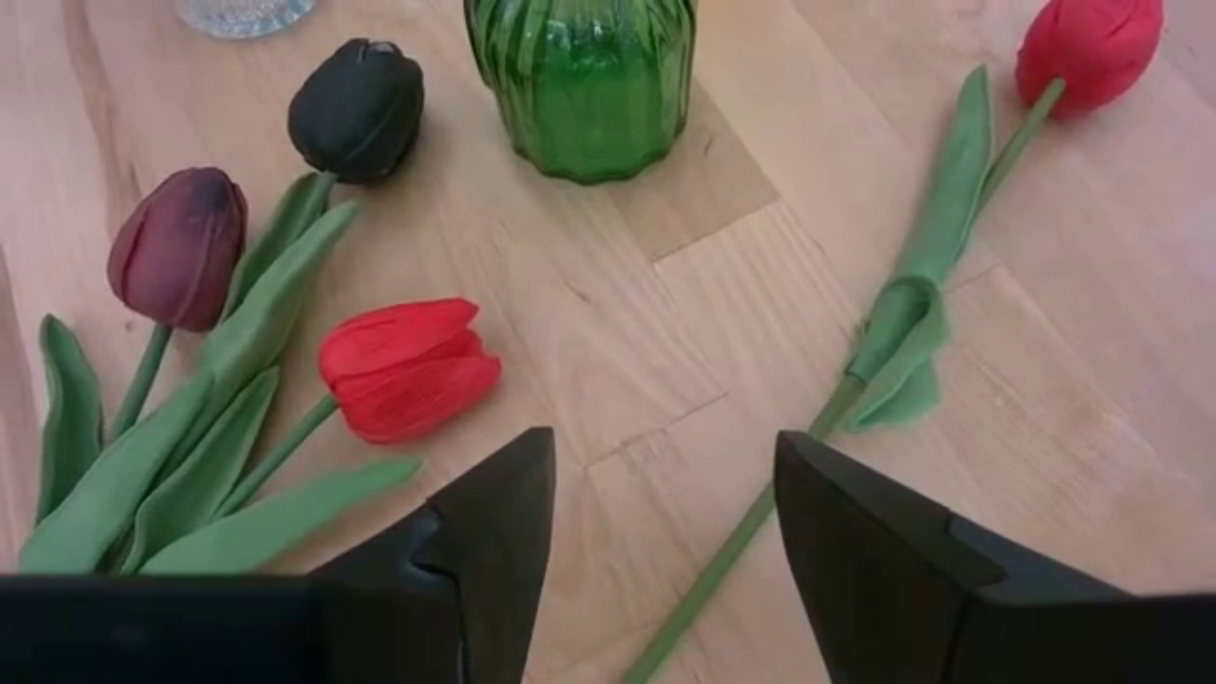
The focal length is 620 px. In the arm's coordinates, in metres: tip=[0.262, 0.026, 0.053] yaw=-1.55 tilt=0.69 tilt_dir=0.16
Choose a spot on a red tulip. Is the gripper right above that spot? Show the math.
Red tulip: pixel (1089, 44)
Spot straight below the gripper: (674, 484)
Offset right in the picture ≈ 0.123 m
Offset up in the picture ≈ 0.121 m
Picture right, in the arm's axes = (cos(yaw), sin(yaw)) = (cos(-1.55), sin(-1.55)) = (0.021, -1.000)
Picture up, in the arm's axes = (-sin(yaw), cos(yaw)) = (1.000, 0.021)
Move = offset right · picture right + offset up · picture up = 0.123 · (0.021, -1.000) + 0.121 · (1.000, 0.021) = (0.124, -0.120) m
Goal = tip + move = (0.262, 0.026) + (0.124, -0.120) = (0.386, -0.094) m
Distance to move = √(0.124² + (-0.120)²) = 0.173 m
Lined up (within 0.02 m)? 0.173 ≥ 0.02, so no
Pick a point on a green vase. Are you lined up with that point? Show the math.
Green vase: pixel (578, 76)
Spot straight below the gripper: (674, 484)
Offset right in the picture ≈ -0.021 m
Offset up in the picture ≈ 0.099 m
Picture right, in the arm's axes = (cos(yaw), sin(yaw)) = (cos(-1.55), sin(-1.55)) = (0.021, -1.000)
Picture up, in the arm's axes = (-sin(yaw), cos(yaw)) = (1.000, 0.021)
Move = offset right · picture right + offset up · picture up = -0.021 · (0.021, -1.000) + 0.099 · (1.000, 0.021) = (0.099, 0.023) m
Goal = tip + move = (0.262, 0.026) + (0.099, 0.023) = (0.361, 0.049) m
Distance to move = √(0.099² + 0.023²) = 0.102 m
Lined up (within 0.02 m)? 0.102 ≥ 0.02, so no
